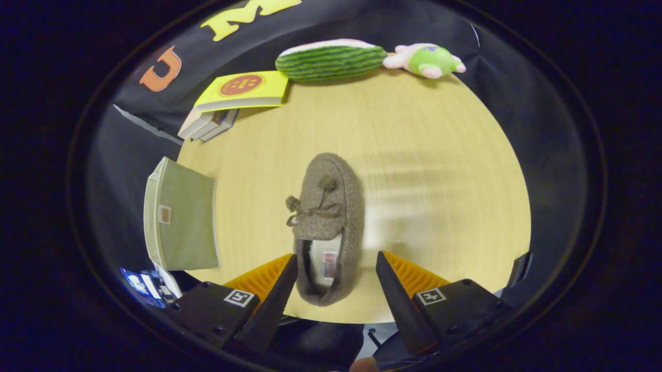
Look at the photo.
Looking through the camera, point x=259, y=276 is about 9.8 cm away.
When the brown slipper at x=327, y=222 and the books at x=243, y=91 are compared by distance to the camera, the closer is the brown slipper.
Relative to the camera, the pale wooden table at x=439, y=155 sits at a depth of 24.1 cm.
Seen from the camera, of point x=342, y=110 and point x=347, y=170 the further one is point x=342, y=110.
